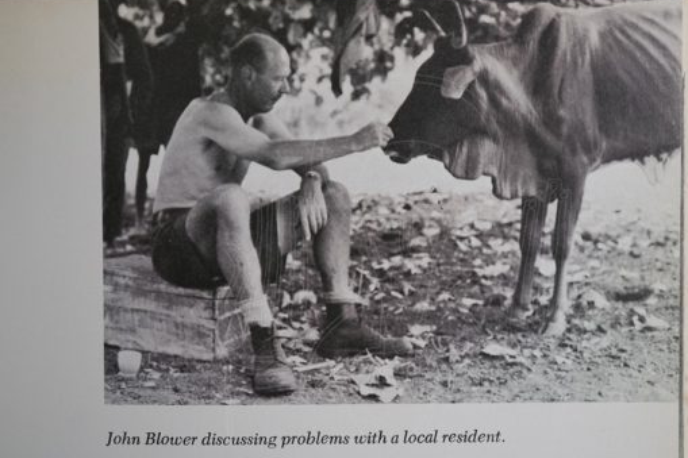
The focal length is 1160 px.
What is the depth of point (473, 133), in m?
0.241
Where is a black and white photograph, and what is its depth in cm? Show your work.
Position in the image: (389, 197)
Opposite edges: (102, 197), (681, 197)
Size in pixels = 681 - 102 = 579 px
True size ≈ 12.0 cm
Depth = focal length × true size / size in pixels = 1160 × 12.0 / 579 = 24.0 cm
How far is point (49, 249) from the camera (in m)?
0.239
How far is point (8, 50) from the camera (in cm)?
23.8
